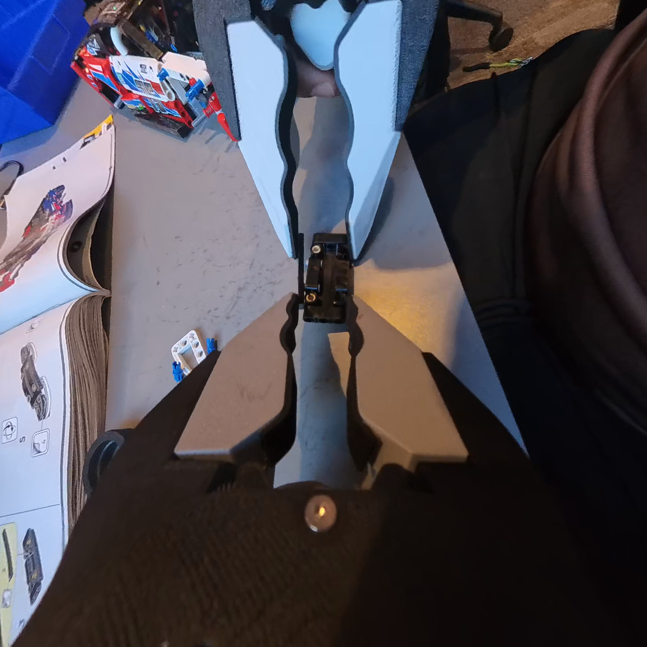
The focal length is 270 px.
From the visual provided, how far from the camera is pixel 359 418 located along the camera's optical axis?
7.2cm

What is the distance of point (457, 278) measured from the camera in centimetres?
14.1

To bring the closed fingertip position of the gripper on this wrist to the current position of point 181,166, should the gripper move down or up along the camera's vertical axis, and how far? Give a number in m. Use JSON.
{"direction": "up", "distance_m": 0.134}

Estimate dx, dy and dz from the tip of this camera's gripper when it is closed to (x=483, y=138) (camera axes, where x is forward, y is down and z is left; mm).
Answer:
(91, -151, -144)

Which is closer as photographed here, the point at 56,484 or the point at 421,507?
the point at 421,507

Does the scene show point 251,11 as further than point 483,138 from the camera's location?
No

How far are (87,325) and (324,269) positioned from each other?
0.198m

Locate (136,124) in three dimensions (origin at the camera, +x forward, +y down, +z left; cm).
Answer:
(31.0, -22.7, 21.3)

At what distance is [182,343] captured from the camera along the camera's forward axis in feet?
0.639

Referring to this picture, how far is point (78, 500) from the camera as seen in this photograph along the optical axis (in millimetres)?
176

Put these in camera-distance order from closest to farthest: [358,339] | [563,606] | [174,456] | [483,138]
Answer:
[563,606], [174,456], [358,339], [483,138]

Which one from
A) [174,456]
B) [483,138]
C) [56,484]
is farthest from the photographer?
[483,138]

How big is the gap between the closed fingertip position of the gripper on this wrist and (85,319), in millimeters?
199

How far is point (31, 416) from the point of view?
196mm

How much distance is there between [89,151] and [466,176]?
43.2 cm

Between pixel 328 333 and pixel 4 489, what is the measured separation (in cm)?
25.8

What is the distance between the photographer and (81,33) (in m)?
0.409

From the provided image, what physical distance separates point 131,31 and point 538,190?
34.4cm

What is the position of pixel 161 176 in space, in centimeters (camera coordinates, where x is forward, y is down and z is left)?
(26.4, -14.3, 15.7)

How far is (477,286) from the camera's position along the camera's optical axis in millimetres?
226

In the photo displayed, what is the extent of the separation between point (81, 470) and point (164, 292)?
13.3 cm

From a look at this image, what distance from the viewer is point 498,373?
0.203 metres

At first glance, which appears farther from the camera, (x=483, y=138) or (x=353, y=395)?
(x=483, y=138)

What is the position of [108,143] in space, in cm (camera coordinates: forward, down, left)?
(32.1, -21.3, 25.4)

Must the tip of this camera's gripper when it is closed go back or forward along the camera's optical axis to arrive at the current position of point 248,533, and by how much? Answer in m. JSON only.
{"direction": "back", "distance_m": 0.105}

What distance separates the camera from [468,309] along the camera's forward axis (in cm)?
13.6

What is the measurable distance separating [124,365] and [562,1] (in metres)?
1.632
